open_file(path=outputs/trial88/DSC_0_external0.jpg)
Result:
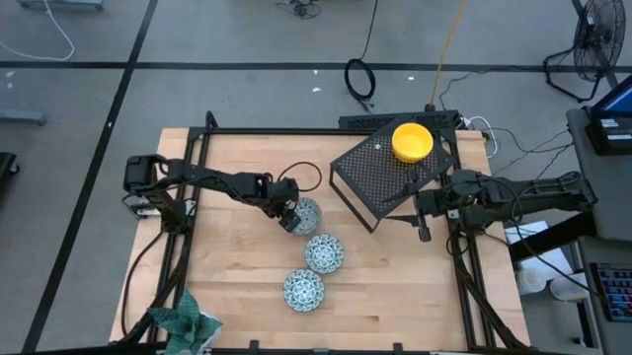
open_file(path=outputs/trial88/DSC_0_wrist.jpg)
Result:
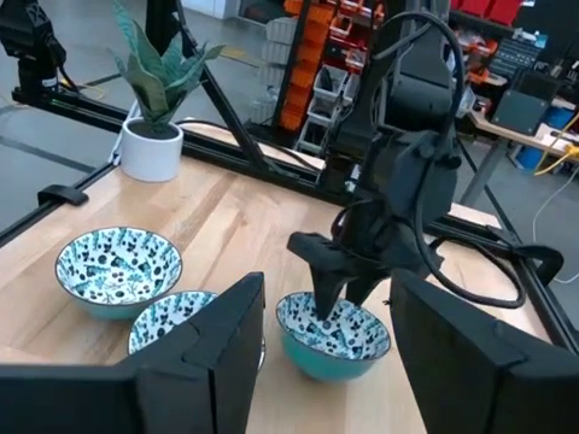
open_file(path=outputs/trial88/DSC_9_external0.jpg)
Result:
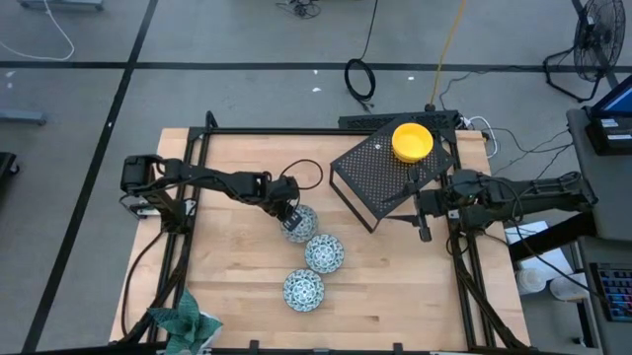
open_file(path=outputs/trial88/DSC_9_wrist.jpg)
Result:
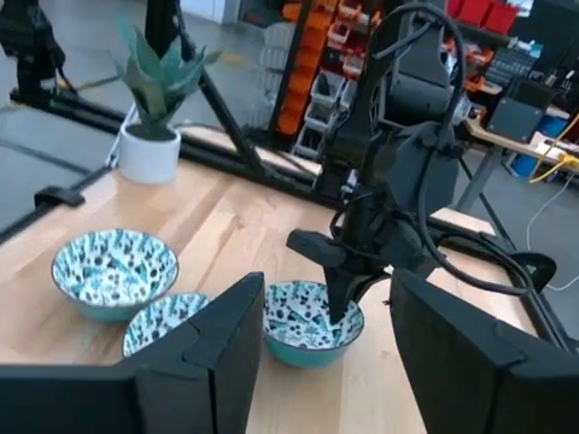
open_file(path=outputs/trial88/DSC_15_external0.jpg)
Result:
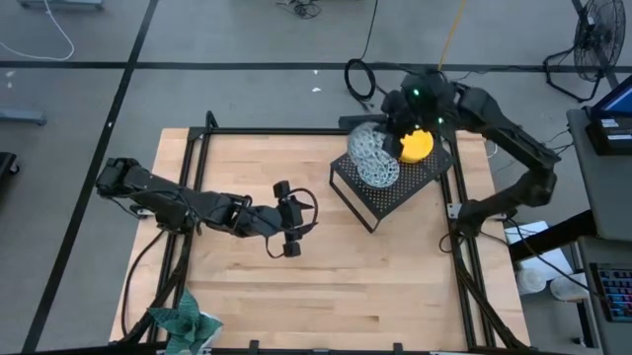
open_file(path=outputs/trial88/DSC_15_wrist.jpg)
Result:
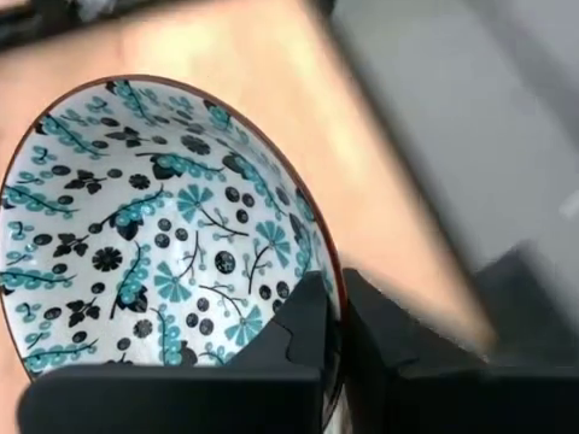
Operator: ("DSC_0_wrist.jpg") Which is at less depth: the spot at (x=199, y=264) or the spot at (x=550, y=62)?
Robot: the spot at (x=199, y=264)
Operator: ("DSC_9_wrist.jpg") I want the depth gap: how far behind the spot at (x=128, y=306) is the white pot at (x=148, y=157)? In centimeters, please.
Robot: ~25 cm
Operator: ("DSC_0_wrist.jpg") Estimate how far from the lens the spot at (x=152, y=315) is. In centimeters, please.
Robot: ~37 cm
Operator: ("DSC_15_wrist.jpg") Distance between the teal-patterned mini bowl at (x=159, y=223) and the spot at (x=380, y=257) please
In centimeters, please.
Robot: ~34 cm
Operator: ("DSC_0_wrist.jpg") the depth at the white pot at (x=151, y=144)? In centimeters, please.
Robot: ~61 cm
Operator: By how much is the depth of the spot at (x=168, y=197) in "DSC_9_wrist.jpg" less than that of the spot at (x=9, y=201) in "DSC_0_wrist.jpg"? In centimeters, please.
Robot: 120 cm
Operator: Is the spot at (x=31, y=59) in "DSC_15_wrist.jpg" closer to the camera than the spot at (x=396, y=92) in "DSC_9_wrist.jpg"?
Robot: no
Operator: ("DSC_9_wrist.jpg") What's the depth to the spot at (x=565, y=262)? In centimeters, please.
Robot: ~308 cm
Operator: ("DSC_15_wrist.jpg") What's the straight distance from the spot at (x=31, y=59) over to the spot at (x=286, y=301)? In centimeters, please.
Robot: ~68 cm
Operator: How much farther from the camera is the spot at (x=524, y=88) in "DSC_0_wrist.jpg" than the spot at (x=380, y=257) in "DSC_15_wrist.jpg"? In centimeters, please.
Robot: 176 cm
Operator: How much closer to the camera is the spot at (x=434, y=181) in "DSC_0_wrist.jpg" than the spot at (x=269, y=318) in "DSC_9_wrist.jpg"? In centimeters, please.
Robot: 11 cm
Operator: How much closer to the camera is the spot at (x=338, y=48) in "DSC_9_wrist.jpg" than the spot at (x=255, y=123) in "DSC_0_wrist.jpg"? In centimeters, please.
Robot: 50 cm
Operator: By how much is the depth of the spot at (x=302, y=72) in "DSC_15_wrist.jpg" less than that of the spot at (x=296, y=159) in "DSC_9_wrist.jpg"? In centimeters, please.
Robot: 33 cm
